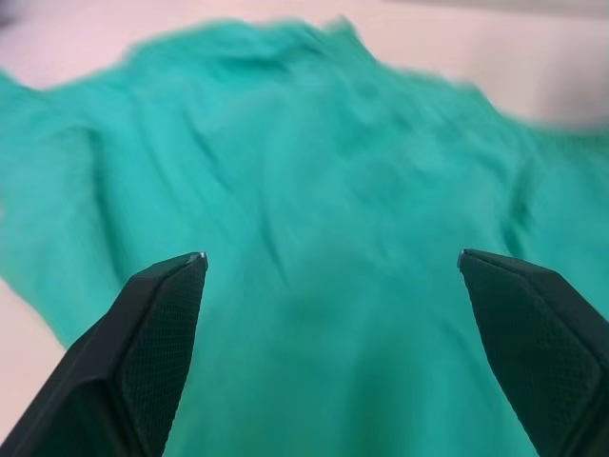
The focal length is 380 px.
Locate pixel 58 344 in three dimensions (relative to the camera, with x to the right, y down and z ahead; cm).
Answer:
(-10.5, 4.9, 16.2)

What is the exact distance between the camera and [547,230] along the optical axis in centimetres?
17.4

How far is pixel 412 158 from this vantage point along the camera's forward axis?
21.0 centimetres

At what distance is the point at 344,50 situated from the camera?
11.07 inches

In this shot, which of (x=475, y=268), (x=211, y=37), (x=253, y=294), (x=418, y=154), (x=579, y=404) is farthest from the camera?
(x=211, y=37)

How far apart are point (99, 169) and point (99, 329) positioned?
183 millimetres

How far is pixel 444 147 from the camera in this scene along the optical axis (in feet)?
0.70

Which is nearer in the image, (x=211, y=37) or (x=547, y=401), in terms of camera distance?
(x=547, y=401)

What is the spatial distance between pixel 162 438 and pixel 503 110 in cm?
26.7

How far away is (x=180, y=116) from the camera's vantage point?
0.25 metres

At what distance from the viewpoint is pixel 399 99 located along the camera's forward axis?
241 mm

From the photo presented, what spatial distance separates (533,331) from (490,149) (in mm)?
164

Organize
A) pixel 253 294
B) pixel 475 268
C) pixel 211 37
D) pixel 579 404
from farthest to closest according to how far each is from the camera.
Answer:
pixel 211 37 > pixel 253 294 > pixel 475 268 > pixel 579 404

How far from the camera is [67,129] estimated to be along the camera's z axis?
23.9 centimetres

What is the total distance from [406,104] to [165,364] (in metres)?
0.22

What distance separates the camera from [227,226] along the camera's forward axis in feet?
0.61

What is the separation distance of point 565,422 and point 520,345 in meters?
0.02

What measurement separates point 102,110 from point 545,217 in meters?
0.27

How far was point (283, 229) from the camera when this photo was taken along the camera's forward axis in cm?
18.4

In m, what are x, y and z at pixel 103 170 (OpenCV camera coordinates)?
(-0.116, -0.035, 0.219)

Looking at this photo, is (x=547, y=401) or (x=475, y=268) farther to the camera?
(x=475, y=268)

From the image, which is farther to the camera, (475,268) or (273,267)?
(273,267)

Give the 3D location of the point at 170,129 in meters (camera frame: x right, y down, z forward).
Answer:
(-0.083, -0.065, 0.238)
